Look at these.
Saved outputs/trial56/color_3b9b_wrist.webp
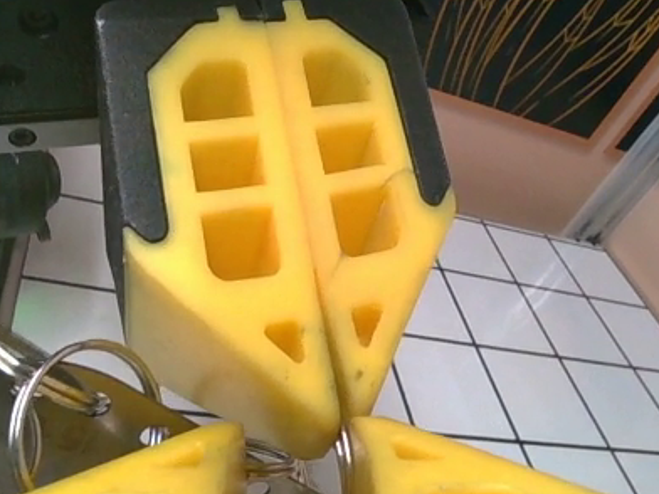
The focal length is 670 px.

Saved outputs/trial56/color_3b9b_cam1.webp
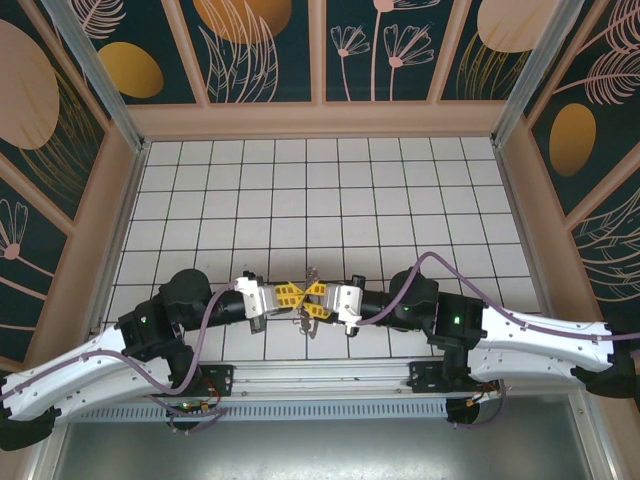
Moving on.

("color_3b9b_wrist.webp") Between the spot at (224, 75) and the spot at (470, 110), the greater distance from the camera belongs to the spot at (470, 110).
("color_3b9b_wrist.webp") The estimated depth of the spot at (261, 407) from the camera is 10 cm.
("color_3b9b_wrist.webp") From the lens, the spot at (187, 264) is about 9 cm away.
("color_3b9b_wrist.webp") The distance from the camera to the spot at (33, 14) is 11 cm.
